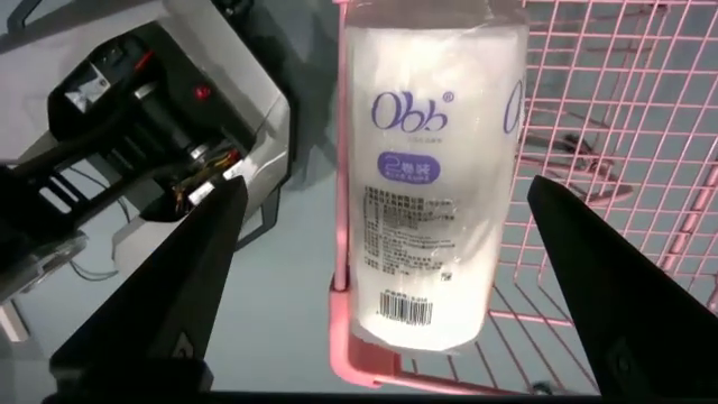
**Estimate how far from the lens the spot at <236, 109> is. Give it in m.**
0.668 meters.

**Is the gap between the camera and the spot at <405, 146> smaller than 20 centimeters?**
Yes.

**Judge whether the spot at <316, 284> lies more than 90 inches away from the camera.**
No.

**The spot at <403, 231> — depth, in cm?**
17.3 centimeters.

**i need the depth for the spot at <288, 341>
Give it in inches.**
45.9 inches.

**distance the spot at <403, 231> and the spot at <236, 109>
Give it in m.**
0.580 meters.

